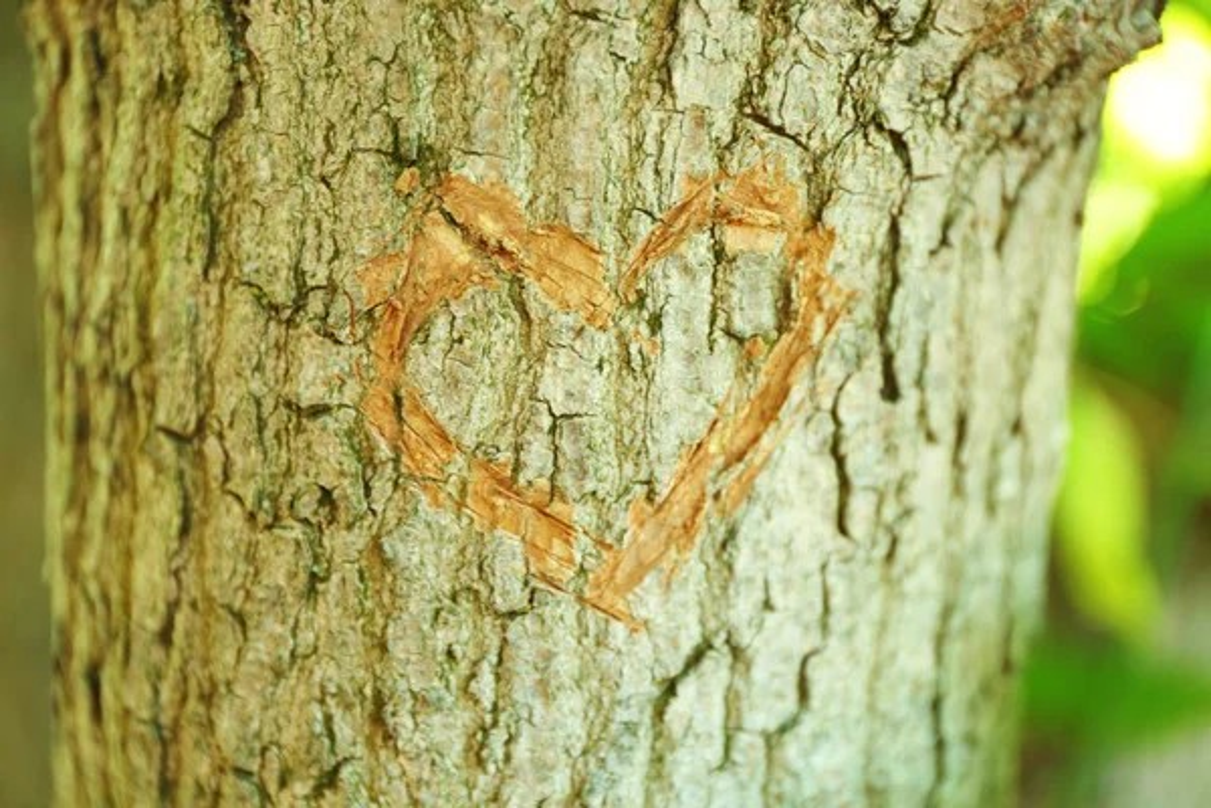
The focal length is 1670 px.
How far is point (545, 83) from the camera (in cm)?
39.8
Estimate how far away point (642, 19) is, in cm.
39.7
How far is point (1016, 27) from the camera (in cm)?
40.7
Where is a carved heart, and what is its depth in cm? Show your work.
Pixel: (576, 281)
Opposite edges: (370, 386), (834, 326)
Size in pixels = √((834 - 370)² + (386 - 326)²) = 468 px
Actual size ≈ 11.5 cm
Depth = focal length · actual size / size in pixels = 1670 · 11.5 / 468 = 41.0 cm
